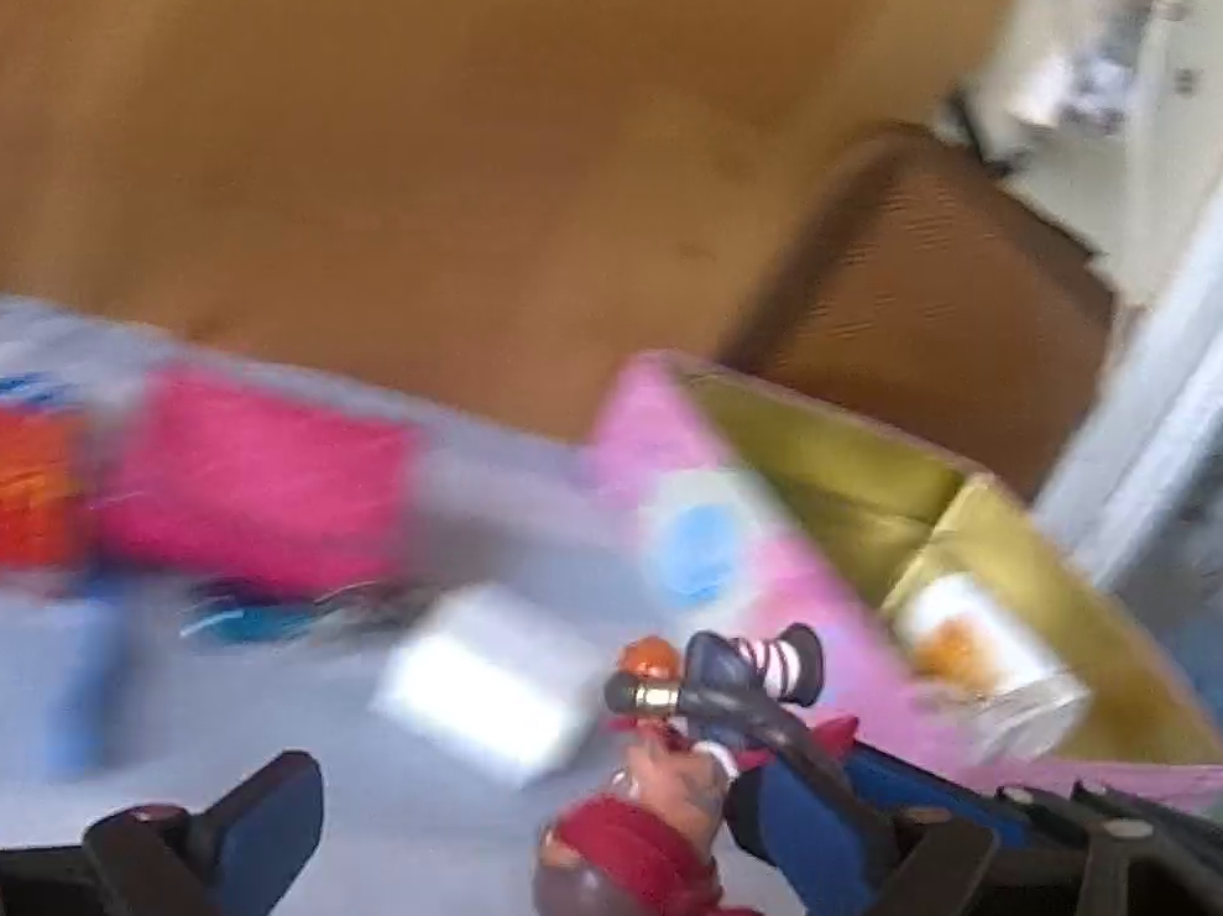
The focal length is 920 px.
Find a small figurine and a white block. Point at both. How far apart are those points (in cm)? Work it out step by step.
Small figurine: pixel (647, 847), depth ≈ 13.8 cm
White block: pixel (484, 686), depth ≈ 26.3 cm
Difference in the image plane ≈ 3.3 cm
Depth difference = 26.3 - 13.8 = 12.5 cm
Total distance = sqrt(difference in the image plane^2 + depth difference^2) = sqrt(3.3^2 + 12.5^2) = 12.9 cm
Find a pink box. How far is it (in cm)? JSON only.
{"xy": [758, 550], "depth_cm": 34.3}
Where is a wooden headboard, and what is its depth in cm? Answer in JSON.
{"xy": [311, 43], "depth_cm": 35.0}
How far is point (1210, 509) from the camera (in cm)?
57.4
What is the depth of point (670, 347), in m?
0.514
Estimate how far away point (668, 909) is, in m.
0.137
